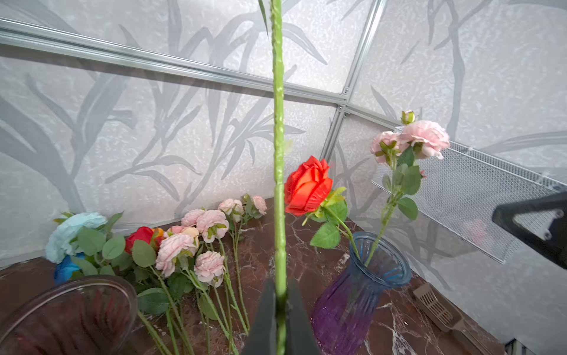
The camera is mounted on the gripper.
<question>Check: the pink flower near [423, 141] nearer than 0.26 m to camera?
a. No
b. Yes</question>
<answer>a.</answer>
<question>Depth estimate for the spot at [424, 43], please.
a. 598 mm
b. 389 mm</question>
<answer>a.</answer>
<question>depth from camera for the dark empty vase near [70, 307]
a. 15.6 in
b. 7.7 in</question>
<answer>b.</answer>
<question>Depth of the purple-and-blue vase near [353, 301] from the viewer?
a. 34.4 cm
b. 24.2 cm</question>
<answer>a.</answer>
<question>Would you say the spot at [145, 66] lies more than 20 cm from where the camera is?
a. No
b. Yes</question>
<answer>b.</answer>
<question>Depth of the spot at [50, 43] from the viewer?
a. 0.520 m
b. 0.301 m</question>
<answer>b.</answer>
